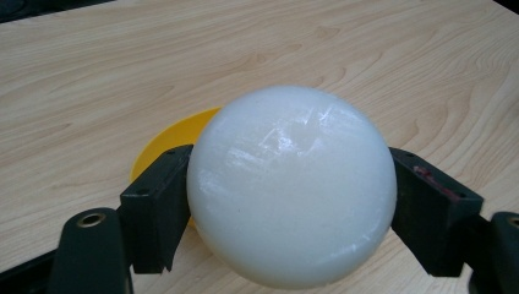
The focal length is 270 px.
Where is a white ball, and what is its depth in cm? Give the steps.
Location: (293, 180)
Edges: (187, 187), (395, 187)
Apparent size = 395 - 187 = 208 px
Physical size: about 6.3 cm
Depth = focal length * physical size / apparent size = 270 * 6.3 / 208 = 8.2 cm
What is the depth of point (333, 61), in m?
0.315
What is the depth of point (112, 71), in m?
0.276
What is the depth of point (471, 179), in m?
0.245
